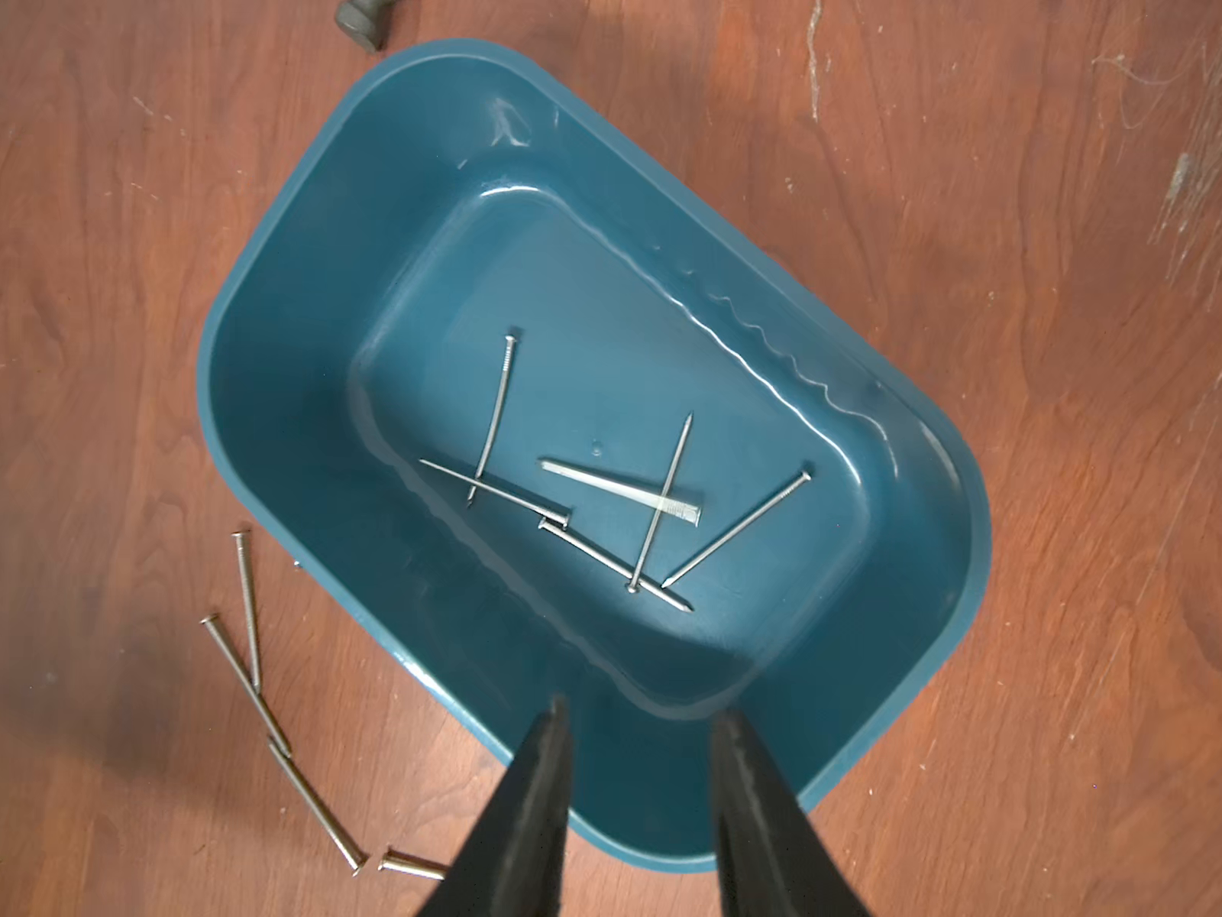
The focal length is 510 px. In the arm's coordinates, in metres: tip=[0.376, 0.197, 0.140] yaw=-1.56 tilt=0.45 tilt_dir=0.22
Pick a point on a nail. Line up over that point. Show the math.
Nail: at (213, 619)
Spot straight below the gripper: (677, 572)
Gap right in the picture ~ -0.223 m
Gap up in the picture ~ -0.031 m
Picture right, in the arm's axes = (cos(yaw), sin(yaw)) = (cos(-1.56), sin(-1.56)) = (0.011, -1.000)
Picture up, in the arm's axes = (-sin(yaw), cos(yaw)) = (1.000, 0.011)
Move = gap right * picture right + gap up * picture up = -0.223 * (0.011, -1.000) + (-0.031) * (1.000, 0.011) = (-0.033, 0.223) m
Target = tip + move = (0.376, 0.197) + (-0.033, 0.223) = (0.343, 0.420) m
Length of the move = sqrt((-0.033)**2 + 0.223**2) = 0.225 m
Lined up before moving (within 0.02 m)? 0.225 >= 0.02, so no
